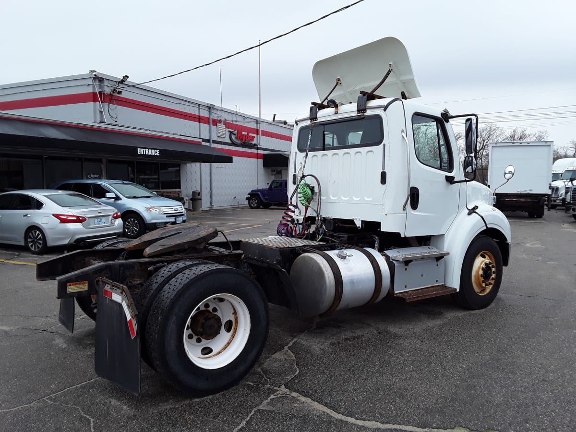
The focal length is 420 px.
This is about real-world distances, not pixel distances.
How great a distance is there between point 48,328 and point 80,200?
19.7 ft

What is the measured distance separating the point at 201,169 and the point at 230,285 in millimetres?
20237

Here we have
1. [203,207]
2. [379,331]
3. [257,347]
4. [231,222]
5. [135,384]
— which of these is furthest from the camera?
[203,207]

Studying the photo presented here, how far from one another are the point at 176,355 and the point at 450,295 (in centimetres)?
395

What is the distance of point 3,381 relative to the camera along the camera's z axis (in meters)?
3.47

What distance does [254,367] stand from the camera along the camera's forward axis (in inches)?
142

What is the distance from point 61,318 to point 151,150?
1372 cm

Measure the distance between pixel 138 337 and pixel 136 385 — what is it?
13.1 inches

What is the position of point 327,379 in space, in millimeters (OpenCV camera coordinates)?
(334, 1380, 3518)

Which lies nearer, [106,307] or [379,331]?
[106,307]

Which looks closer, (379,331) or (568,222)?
(379,331)

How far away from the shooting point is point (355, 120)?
5.03 meters

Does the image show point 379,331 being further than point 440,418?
Yes

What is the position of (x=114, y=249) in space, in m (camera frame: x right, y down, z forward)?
(-1.65, 0.32, 3.96)

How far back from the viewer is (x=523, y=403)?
124 inches

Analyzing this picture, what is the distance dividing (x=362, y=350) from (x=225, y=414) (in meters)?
1.66

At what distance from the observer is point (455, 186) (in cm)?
529

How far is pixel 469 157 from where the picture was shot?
5086 mm

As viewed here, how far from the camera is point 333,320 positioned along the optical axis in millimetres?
5012

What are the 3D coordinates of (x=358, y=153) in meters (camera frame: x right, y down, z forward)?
(0.85, -0.74, 4.98)

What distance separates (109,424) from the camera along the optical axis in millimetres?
2859

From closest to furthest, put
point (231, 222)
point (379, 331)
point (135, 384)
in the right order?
point (135, 384) → point (379, 331) → point (231, 222)

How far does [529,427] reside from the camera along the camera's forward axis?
2854mm
